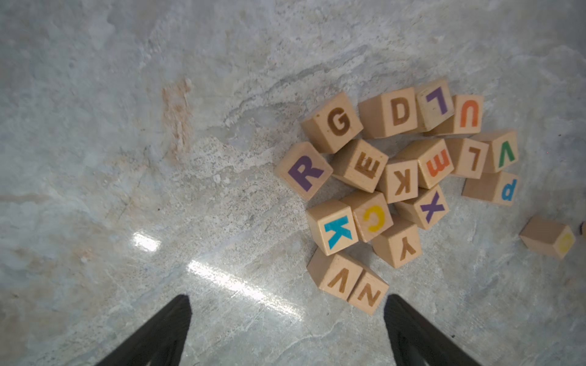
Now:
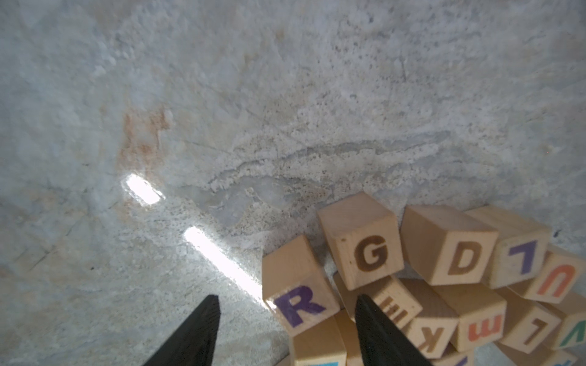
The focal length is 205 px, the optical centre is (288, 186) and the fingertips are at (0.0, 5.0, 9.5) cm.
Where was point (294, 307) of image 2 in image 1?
[302, 174]
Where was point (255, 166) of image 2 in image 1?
[250, 101]
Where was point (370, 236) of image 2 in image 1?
[333, 109]
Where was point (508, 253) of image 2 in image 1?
[426, 101]
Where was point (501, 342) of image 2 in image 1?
[455, 172]
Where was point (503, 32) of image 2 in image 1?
out of view
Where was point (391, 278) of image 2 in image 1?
[358, 138]
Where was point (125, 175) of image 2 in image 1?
[169, 130]
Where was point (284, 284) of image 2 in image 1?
[292, 160]
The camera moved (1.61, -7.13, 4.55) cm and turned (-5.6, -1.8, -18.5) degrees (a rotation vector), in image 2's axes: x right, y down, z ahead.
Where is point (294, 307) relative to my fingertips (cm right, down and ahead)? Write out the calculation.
Same point in image 1: (302, 174)
Lens distortion: small
Without the rotation = (302, 174) rotated by (5.6, 1.8, 18.5) degrees = (315, 160)
Parallax in y = 160 - 307 = -147 px
Pixels from centre = 160 - 186 = -26 px
Depth = (focal length × move down - pixels from centre × move ahead) / parallax = (205 × (-7.13) - (-26) × 4.55) / (-147) = (-1461.65 - (-118.3)) / (-147) = -1343.35 / (-147) = 9.1 cm
Right of the camera ≈ 0.3 cm
Down from the camera ≈ 5.0 cm
Offset = (right, down, depth) - fingertips = (0.3, 5.0, 9.1) - (0.0, 5.0, 9.5) = (0.3, 0.0, -0.4) cm
Between the fingers? yes
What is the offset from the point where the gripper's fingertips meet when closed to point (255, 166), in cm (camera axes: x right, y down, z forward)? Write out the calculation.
Same point in image 1: (250, 101)
Lens distortion: small
Without the rotation = (250, 101) rotated by (5.6, 1.8, 18.5) degrees = (288, 70)
Parallax in y = 70 - 166 = -96 px
Pixels from centre = 70 - 186 = -116 px
Depth = (focal length × move down - pixels from centre × move ahead) / parallax = (205 × (-7.13) - (-116) × 4.55) / (-96) = (-1461.65 - (-527.8)) / (-96) = -933.85 / (-96) = 9.7 cm
Right of the camera = (x - centre x) × depth / focal length = (255 - 288) × 9.7 / 205 = -1.6 cm
Down from the camera = (y - centre y) × depth / focal length = (166 - 186) × 9.7 / 205 = -0.9 cm
Offset = (right, down, depth) - fingertips = (-1.6, -0.9, 9.7) - (0.0, 5.0, 9.5) = (-1.6, -5.9, 0.2) cm
Between the fingers? no
